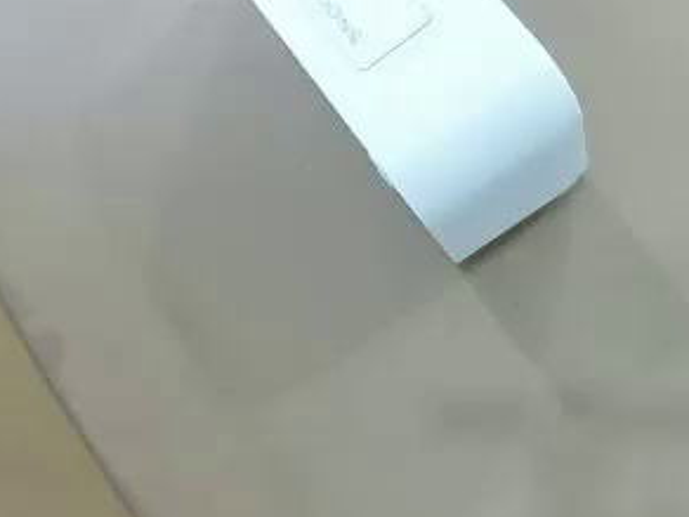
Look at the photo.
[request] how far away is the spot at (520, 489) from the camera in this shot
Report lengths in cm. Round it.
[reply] 24 cm
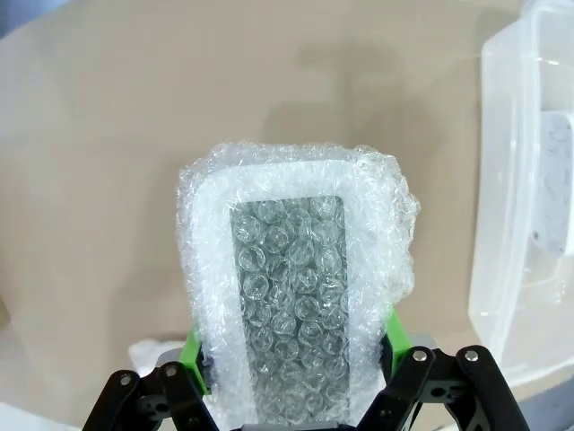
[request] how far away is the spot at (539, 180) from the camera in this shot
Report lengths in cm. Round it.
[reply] 25 cm
